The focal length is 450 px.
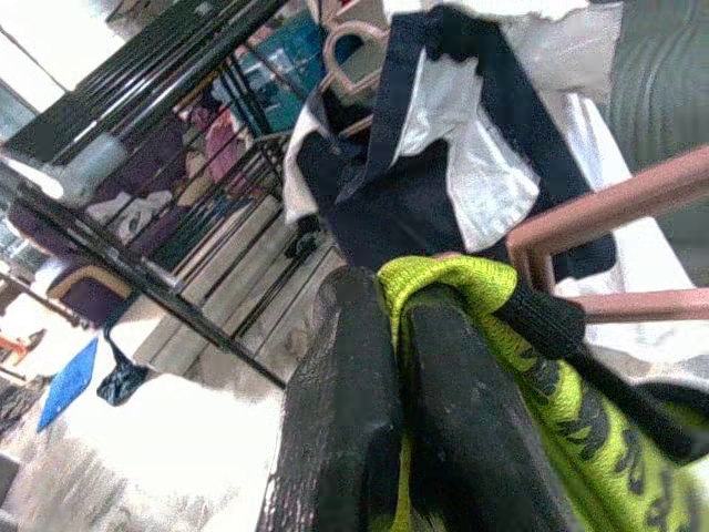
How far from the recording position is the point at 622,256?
564mm

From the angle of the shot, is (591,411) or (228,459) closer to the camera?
(591,411)

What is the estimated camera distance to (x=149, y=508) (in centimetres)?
123.3

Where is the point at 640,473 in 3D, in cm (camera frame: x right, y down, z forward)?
(7.9, 5.8, 12.3)

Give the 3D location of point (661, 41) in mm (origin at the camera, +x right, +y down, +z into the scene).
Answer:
(460, -335, 674)

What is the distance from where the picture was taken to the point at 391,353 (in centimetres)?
6.6

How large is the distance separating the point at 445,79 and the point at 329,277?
0.41m

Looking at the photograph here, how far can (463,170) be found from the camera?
0.47 m

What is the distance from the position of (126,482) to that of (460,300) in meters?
1.62

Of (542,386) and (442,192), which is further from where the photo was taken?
(442,192)

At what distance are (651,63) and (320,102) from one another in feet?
1.69

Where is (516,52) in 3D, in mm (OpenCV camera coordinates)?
(157, -207, 438)

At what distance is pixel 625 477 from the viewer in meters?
0.12

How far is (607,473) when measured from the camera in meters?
0.12

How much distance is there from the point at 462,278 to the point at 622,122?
2.351 ft

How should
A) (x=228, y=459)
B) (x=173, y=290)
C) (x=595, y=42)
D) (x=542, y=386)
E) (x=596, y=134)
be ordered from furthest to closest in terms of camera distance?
(x=228, y=459) > (x=173, y=290) > (x=596, y=134) > (x=595, y=42) > (x=542, y=386)

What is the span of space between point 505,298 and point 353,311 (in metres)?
0.04

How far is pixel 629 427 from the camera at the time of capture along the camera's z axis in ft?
0.41

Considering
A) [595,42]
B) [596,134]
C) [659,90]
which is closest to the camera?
[595,42]

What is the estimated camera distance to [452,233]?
529 millimetres

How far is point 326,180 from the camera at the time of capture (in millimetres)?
538

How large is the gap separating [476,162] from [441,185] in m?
0.05

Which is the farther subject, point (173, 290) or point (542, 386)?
point (173, 290)
